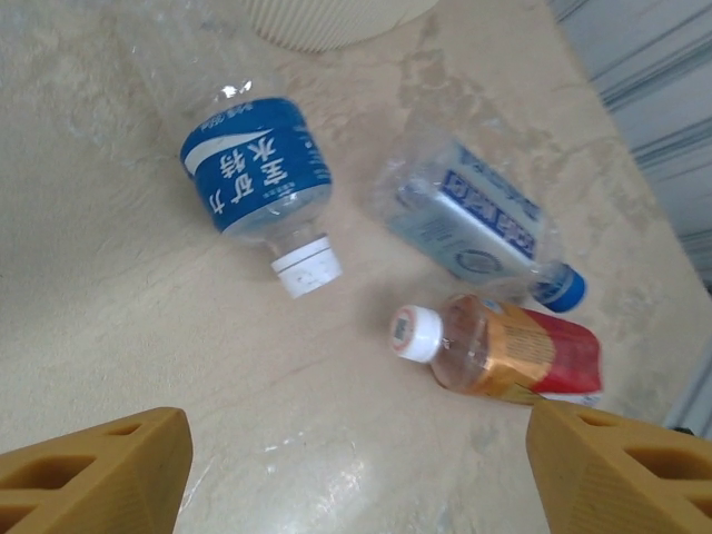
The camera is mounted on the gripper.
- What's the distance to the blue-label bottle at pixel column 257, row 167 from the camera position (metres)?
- The blue-label bottle at pixel column 257, row 167 sits about 0.19 m away.
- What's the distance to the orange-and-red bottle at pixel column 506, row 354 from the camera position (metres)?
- The orange-and-red bottle at pixel column 506, row 354 sits about 0.24 m away.
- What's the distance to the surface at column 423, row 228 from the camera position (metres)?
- The surface at column 423, row 228 sits about 0.26 m away.
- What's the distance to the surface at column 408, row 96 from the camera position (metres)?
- The surface at column 408, row 96 sits about 0.32 m away.
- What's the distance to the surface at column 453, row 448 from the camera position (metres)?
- The surface at column 453, row 448 sits about 0.28 m away.
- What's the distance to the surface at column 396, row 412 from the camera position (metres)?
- The surface at column 396, row 412 sits about 0.26 m away.
